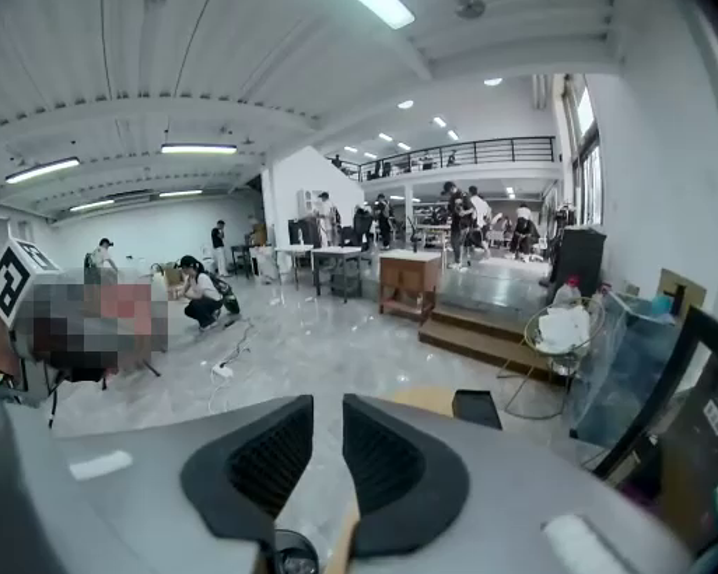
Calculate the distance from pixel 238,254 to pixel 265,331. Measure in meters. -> 3.993 m
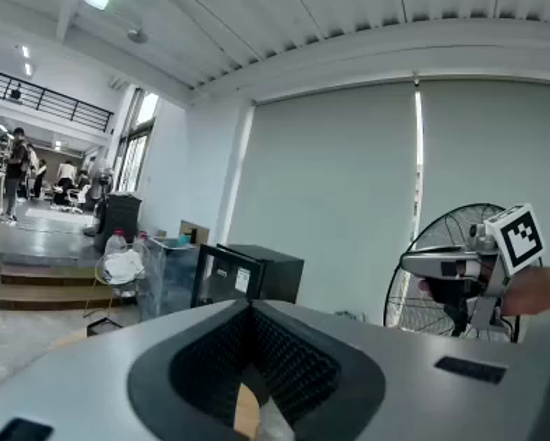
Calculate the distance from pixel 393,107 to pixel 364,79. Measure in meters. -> 0.367 m
